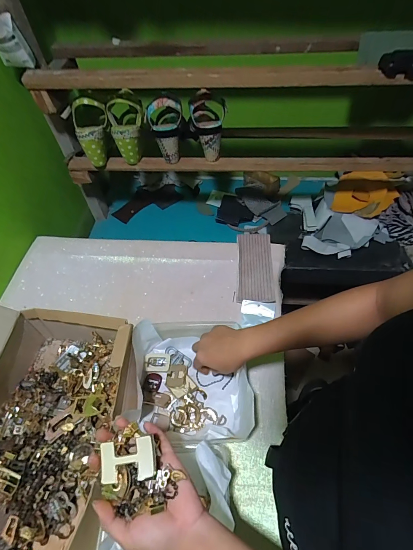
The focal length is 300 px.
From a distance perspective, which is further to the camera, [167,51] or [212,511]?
[167,51]

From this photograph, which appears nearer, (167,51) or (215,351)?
(215,351)

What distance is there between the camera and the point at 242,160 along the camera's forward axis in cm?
74.2

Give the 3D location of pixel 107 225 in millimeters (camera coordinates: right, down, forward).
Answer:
(-330, -168, 1033)

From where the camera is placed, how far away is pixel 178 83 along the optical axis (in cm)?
61.2

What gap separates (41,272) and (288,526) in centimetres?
67.3

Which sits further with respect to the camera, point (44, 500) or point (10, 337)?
point (10, 337)

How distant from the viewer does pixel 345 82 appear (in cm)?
59.9

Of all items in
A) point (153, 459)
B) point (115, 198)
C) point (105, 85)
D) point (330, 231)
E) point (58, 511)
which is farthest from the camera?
point (115, 198)

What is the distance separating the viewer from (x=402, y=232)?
2.840ft

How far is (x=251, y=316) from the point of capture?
2.008 feet

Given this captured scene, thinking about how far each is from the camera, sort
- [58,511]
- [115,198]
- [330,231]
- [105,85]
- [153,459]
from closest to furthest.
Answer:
[153,459]
[58,511]
[105,85]
[330,231]
[115,198]

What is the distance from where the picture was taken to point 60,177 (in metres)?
0.90

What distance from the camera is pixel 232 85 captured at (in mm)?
608

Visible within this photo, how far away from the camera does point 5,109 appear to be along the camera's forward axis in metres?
0.70

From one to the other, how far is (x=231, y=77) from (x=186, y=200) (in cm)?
48.6

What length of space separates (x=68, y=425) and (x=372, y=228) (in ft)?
2.95

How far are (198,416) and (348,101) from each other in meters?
1.00

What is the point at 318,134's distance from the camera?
84.9 cm

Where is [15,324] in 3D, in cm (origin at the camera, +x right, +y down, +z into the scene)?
(-32.4, 8.6, 52.5)

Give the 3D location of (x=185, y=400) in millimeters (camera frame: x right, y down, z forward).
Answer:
(-35, 218, 516)

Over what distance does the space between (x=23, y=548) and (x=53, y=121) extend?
0.85 m

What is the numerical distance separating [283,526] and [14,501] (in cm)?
36.4
